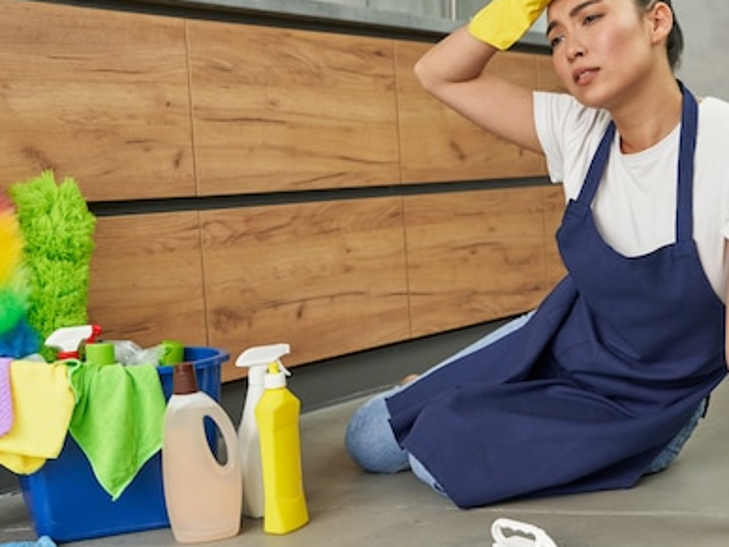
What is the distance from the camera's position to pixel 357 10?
2.71 m

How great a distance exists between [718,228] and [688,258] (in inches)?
2.4

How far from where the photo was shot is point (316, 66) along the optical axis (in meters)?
2.62

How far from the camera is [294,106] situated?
8.40 ft

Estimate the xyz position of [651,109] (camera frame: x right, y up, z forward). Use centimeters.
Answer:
(44, 25, 170)

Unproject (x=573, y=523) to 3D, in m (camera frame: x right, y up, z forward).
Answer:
(0.32, -0.38, 1.68)

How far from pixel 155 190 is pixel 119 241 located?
0.44 ft

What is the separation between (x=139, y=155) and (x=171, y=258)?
0.22 m

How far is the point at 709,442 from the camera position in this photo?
2.15 m

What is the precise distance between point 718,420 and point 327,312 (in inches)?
36.3

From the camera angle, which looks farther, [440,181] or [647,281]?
[440,181]

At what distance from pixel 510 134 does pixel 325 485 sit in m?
0.70

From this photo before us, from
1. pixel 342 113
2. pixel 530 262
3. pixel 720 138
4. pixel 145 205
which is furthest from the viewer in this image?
pixel 530 262

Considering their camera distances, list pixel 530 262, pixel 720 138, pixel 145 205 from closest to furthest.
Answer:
pixel 720 138 → pixel 145 205 → pixel 530 262

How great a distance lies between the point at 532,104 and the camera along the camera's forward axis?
187 cm

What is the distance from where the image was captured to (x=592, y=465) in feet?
5.90

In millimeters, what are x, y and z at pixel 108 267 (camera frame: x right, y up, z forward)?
(-490, 11, 2171)

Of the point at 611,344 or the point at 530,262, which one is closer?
the point at 611,344

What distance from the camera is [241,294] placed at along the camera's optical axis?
96.0 inches

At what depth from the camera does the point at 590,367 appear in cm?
185

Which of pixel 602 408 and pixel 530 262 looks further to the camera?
pixel 530 262

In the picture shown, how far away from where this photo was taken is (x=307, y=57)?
8.50ft

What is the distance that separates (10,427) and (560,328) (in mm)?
906
